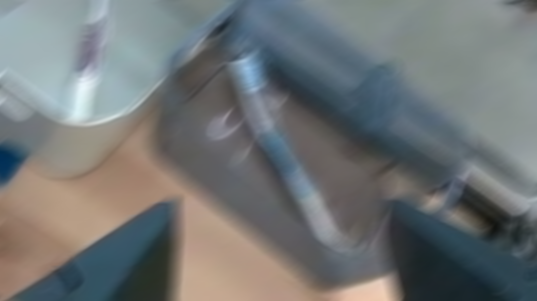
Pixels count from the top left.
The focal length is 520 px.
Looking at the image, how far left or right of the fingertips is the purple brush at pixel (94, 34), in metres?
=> Left: 0.122 meters.
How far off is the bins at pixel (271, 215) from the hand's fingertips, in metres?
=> 0.219 meters.
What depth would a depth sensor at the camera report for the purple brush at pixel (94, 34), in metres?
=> 0.384 meters.
